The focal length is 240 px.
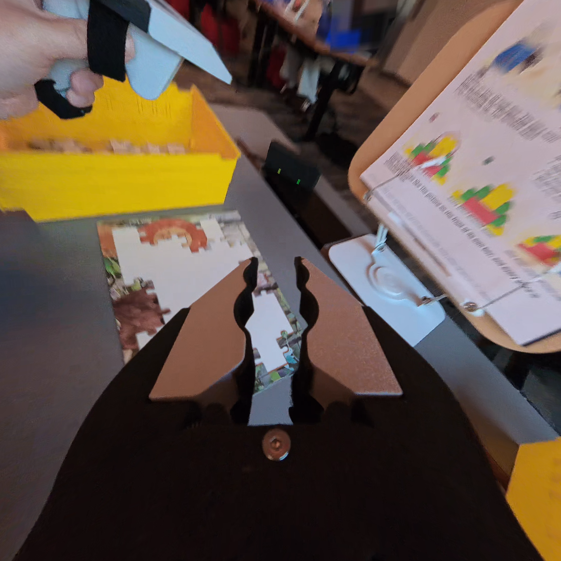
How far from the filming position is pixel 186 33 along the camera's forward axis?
168mm

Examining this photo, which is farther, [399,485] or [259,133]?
[259,133]

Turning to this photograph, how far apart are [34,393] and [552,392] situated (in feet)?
7.753

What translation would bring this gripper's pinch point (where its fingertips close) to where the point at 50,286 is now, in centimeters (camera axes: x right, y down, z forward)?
(-26.3, 2.0, 11.8)

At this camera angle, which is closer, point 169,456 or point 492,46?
point 169,456

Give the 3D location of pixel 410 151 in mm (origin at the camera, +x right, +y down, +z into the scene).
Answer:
(172, -171, 312)

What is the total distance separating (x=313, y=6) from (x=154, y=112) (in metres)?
2.335

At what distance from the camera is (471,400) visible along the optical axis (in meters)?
0.370

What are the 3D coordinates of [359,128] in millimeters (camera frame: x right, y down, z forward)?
(1050, -2031, 3137)

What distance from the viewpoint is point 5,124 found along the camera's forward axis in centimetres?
34.5

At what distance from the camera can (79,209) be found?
12.61 inches

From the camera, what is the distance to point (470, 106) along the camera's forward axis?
0.270m

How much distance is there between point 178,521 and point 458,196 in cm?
36.2

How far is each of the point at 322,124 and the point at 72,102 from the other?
3142mm

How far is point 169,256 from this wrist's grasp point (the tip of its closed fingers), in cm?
24.8

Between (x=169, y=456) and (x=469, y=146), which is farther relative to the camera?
(x=469, y=146)

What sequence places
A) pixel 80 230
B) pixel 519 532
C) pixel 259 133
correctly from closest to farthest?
pixel 519 532, pixel 80 230, pixel 259 133

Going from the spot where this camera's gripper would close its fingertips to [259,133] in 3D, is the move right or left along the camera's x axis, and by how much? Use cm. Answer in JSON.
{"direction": "left", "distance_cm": 5.6}

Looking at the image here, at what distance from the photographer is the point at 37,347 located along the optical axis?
0.777 feet

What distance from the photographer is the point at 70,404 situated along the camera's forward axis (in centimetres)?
22.1

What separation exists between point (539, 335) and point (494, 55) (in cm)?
30.2

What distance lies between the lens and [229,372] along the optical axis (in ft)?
0.226

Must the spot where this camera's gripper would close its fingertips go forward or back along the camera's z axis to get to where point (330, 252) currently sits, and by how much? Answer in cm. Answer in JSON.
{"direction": "forward", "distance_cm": 30.2}

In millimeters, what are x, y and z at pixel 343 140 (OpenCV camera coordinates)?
(635, -1423, 2386)

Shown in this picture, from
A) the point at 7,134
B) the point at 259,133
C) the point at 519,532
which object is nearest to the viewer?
the point at 519,532

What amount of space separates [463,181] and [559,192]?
0.262ft

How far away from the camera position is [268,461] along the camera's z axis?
1.89 inches
